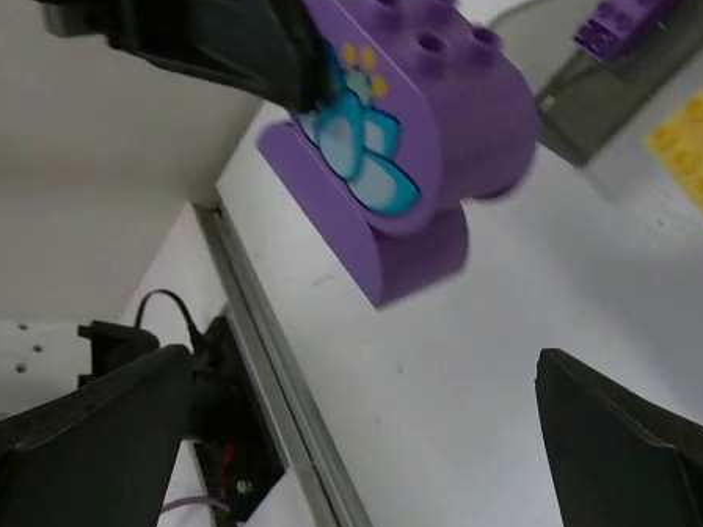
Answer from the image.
The distance from the camera to point (107,251) is 0.764 m.
The estimated depth of point (30,378) from the camera is 0.429 m.
Point (187,339) is at a depth of 0.668 m.
distance from point (322,13) to point (16,305) is roughly 0.748 m
Comparing point (639,165) and point (16,305), the smaller distance from the camera belongs to point (639,165).
From where the picture was taken, point (322,13) is about 0.138 m away.
Along the camera's viewing axis, point (134,204) is 0.738 m out.
